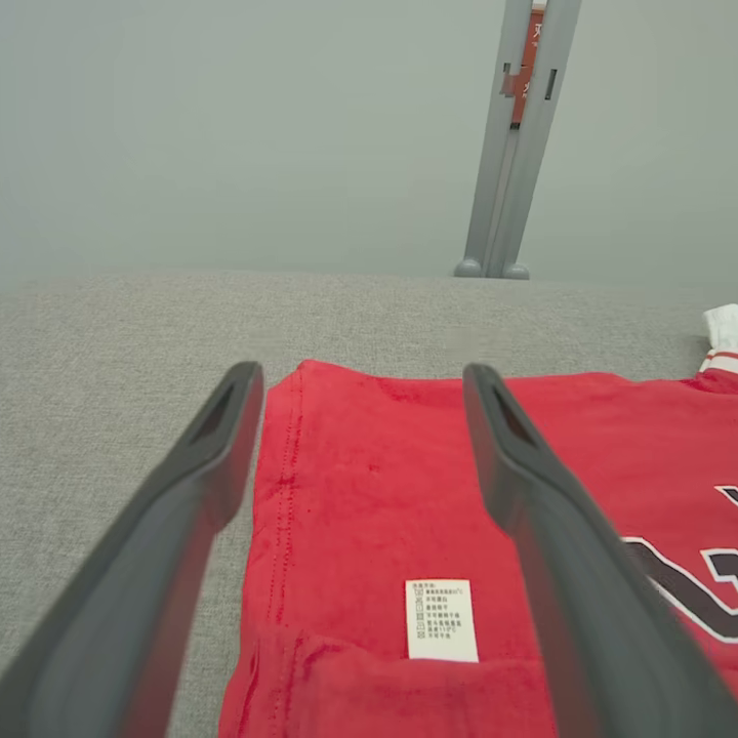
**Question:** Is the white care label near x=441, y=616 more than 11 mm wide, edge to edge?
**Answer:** yes

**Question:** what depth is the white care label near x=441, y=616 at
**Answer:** 19.6 cm

